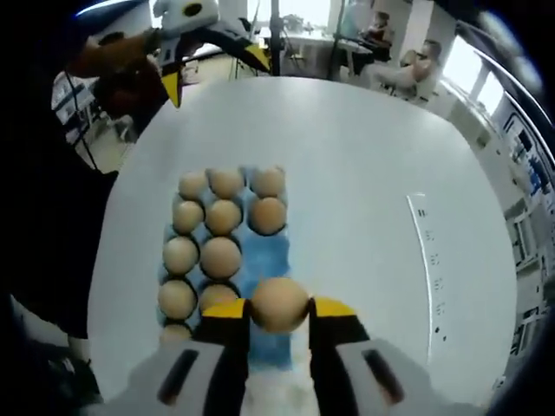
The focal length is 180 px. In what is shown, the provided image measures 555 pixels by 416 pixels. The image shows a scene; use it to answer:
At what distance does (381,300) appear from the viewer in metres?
0.147

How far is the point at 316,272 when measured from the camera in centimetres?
17.4

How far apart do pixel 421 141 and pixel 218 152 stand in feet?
1.463

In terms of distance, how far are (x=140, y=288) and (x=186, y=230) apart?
0.426 ft

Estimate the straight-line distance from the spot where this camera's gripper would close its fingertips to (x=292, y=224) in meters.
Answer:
0.092

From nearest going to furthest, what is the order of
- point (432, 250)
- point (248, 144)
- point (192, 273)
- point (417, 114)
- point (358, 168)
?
point (192, 273)
point (432, 250)
point (358, 168)
point (248, 144)
point (417, 114)

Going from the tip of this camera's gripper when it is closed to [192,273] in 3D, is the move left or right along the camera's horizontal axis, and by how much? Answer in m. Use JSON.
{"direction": "left", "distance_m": 0.080}

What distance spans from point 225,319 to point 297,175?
0.709 ft

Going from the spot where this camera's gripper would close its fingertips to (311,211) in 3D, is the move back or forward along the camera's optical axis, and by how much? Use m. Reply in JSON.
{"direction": "forward", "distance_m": 0.091}

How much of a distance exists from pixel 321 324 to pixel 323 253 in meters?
0.116

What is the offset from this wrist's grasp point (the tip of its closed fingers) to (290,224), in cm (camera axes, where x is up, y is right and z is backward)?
(4.1, 0.1, -8.2)

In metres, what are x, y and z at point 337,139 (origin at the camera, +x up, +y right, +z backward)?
(0.134, 0.109, -0.307)

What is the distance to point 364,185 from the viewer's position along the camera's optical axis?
0.776ft

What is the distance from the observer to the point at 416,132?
334mm

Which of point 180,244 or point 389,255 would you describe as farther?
point 389,255

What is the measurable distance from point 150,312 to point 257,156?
0.279 m

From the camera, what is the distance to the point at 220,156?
30.3 centimetres

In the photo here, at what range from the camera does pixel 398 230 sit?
0.191 m

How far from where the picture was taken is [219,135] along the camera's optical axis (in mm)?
353

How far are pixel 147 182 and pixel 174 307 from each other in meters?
0.294

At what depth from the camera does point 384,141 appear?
302mm

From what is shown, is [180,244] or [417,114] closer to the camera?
[180,244]

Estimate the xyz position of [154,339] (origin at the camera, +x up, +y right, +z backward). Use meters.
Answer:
(-0.144, -0.141, -0.132)

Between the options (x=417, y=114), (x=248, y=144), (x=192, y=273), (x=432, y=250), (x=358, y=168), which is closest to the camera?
(x=192, y=273)

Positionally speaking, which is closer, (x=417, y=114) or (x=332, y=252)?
(x=332, y=252)

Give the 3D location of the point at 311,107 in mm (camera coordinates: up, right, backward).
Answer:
(265, 83, -404)

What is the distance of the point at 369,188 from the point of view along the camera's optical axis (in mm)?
233
